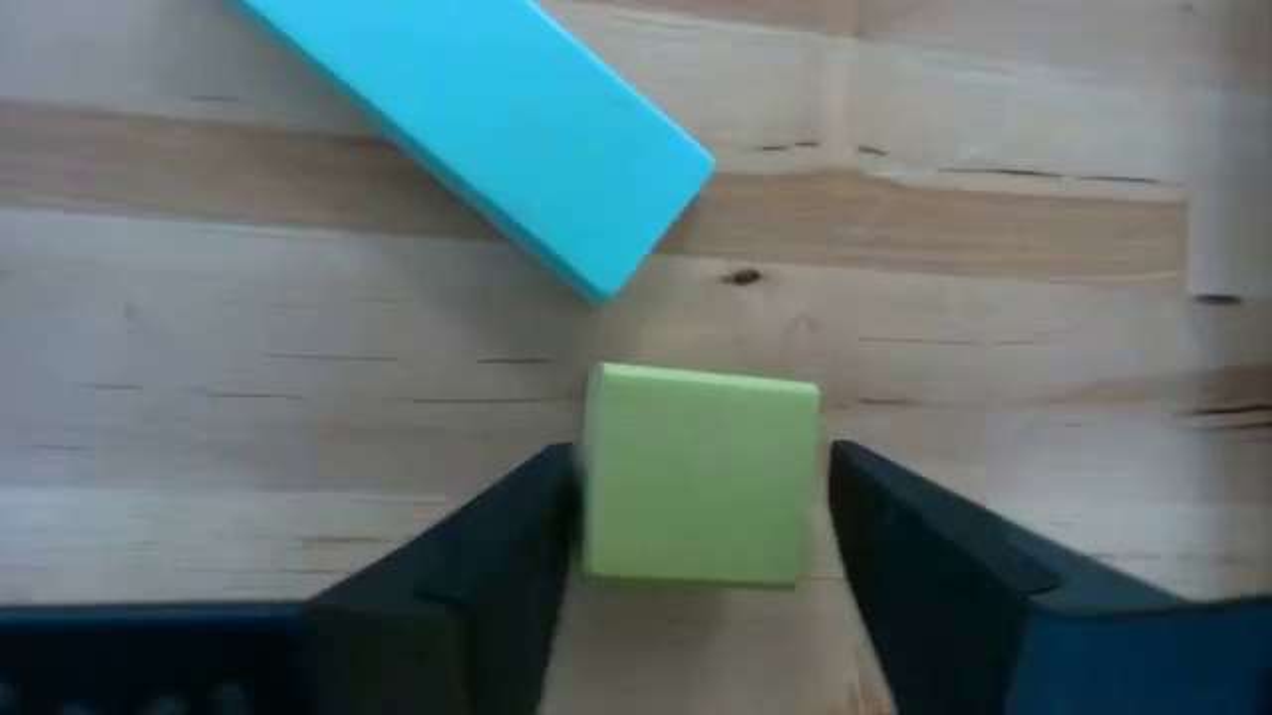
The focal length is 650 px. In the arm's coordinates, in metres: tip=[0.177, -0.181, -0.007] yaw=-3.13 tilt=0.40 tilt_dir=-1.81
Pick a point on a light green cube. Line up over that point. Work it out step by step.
Light green cube: pixel (700, 473)
Going straight down, the gripper lands at: (711, 469)
Gap right in the image ≈ -0.005 m
Gap up in the image ≈ 0.002 m
Image right, in the arm's axes = (cos(yaw), sin(yaw)) = (cos(-3.13), sin(-3.13)) = (-1.000, -0.012)
Image up, in the arm's axes = (-sin(yaw), cos(yaw)) = (0.012, -1.000)
Move = gap right * image right + gap up * image up = -0.005 * (-1.000, -0.012) + 0.002 * (0.012, -1.000) = (0.005, -0.002) m
Goal = tip + move = (0.177, -0.181) + (0.005, -0.002) = (0.182, -0.183) m
Distance to move = sqrt(0.005^2 + (-0.002)^2) = 0.005 m
Lined up already (within 0.02 m)? 0.005 < 0.02, so yes
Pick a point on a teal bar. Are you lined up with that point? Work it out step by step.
Teal bar: pixel (477, 120)
Going straight down, the gripper lands at: (711, 469)
Gap right in the image ≈ -0.037 m
Gap up in the image ≈ 0.054 m
Image right, in the arm's axes = (cos(yaw), sin(yaw)) = (cos(-3.13), sin(-3.13)) = (-1.000, -0.012)
Image up, in the arm's axes = (-sin(yaw), cos(yaw)) = (0.012, -1.000)
Move = gap right * image right + gap up * image up = -0.037 * (-1.000, -0.012) + 0.054 * (0.012, -1.000) = (0.038, -0.054) m
Goal = tip + move = (0.177, -0.181) + (0.038, -0.054) = (0.215, -0.235) m
Distance to move = sqrt(0.038^2 + (-0.054)^2) = 0.066 m
Lined up (within 0.02 m)? 0.066 >= 0.02, so no
